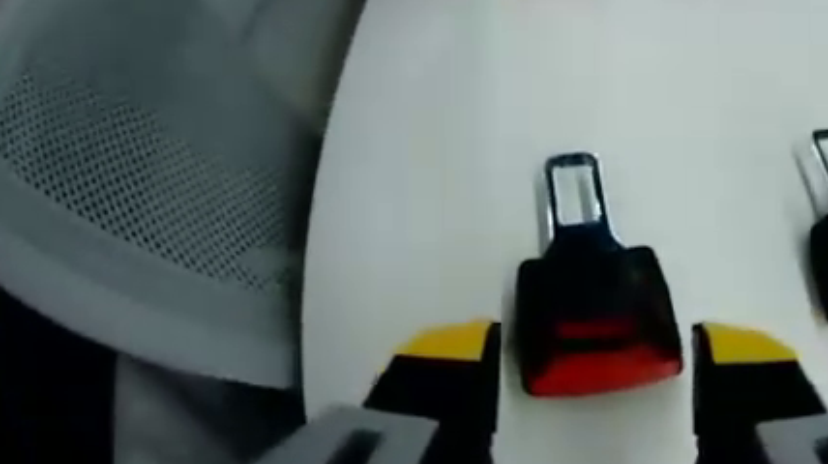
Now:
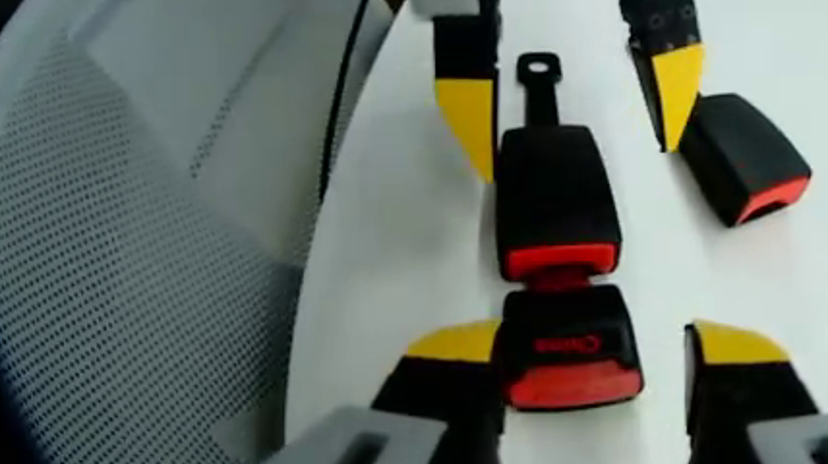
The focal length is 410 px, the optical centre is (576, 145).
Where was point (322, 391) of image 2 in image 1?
[373, 66]
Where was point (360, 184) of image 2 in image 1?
out of view
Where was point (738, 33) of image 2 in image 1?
out of view
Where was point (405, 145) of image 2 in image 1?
out of view
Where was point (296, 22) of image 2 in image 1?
out of view
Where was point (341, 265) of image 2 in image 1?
out of view
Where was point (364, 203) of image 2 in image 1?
out of view
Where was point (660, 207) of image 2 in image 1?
out of view
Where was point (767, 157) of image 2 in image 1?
out of view
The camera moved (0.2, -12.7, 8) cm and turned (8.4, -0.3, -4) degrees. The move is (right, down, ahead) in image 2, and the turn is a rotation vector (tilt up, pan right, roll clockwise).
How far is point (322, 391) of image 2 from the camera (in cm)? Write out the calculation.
Same point in image 1: (373, 66)
Lens distortion: too large to triangulate
Estimated depth ≈ 12.7 cm
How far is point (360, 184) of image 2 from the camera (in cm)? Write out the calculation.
Same point in image 1: out of view, so can't triangulate
Estimated depth ≈ 19.7 cm
